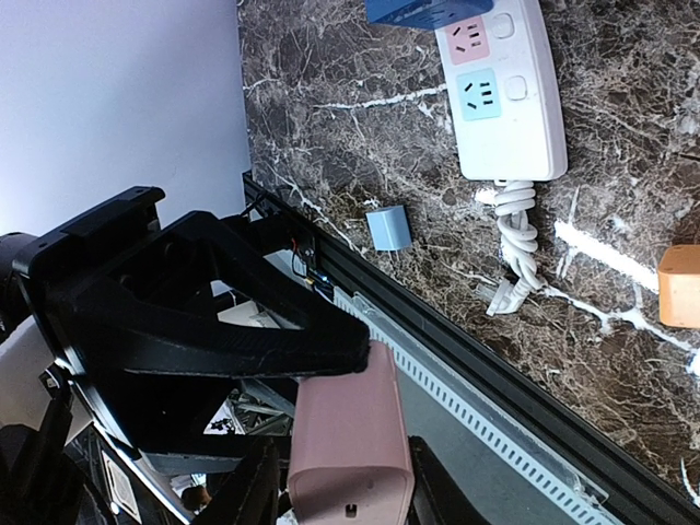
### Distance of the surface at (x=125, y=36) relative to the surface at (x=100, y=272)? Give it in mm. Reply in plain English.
Just about 661 millimeters.

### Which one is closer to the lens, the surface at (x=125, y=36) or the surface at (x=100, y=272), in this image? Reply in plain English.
The closer one is the surface at (x=100, y=272).

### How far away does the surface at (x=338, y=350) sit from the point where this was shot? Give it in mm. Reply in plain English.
91 millimeters.

